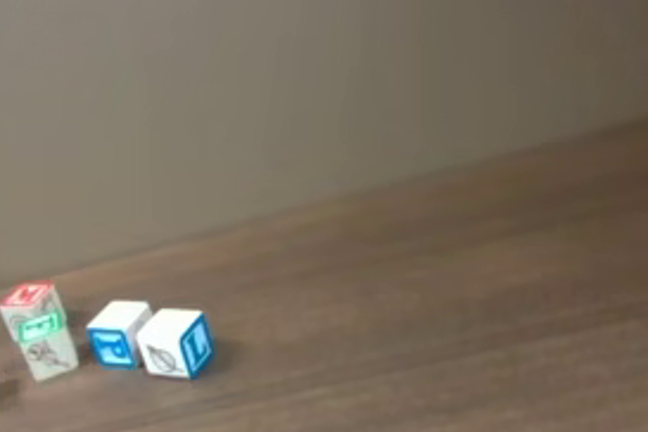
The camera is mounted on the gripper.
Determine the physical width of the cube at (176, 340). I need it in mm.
around 43 mm
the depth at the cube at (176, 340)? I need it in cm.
around 44.5 cm
